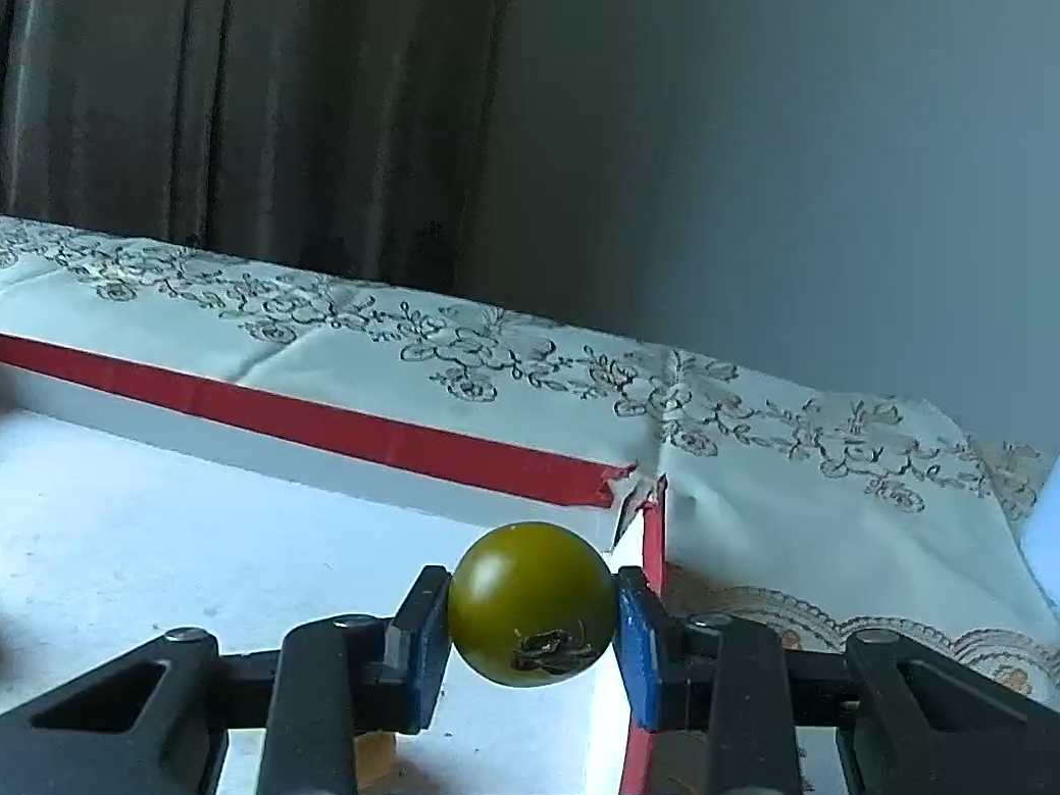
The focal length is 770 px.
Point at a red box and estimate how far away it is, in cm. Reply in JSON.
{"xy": [294, 423], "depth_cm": 28.9}
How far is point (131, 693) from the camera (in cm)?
7.9
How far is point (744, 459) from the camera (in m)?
0.383
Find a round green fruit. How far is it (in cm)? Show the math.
Location: (528, 596)
Edge pixels: (530, 522), (530, 688)
Apparent size = 688 − 522 = 166 px
Actual size ≈ 2.8 cm
Depth = focal length × actual size ÷ apparent size = 770 × 2.8 ÷ 166 = 13.0 cm
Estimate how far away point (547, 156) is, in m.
1.141
